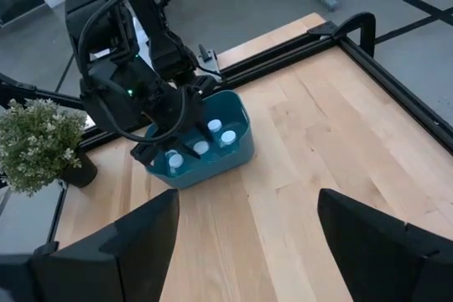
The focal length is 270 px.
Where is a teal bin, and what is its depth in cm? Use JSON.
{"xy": [214, 164], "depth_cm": 47.6}
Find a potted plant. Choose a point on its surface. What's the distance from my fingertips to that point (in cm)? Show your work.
Where the fingertips would meet: pixel (248, 198), depth ≈ 10.9 cm
Potted plant: pixel (34, 154), depth ≈ 49.1 cm
Forward = object depth − fingertip depth = 49.1 − 10.9 = 38.2 cm
Right of the fingertips ≈ -35.2 cm
Down from the fingertips ≈ -1.4 cm
Total distance = √(forward² + right² + down²) = √(38.2² + (-35.2)² + (-1.4)²) = 52.0 cm
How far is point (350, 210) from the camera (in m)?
0.083
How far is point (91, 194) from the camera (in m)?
0.610
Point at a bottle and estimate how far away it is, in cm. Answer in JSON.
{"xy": [176, 158], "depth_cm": 48.3}
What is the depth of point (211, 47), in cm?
258.5
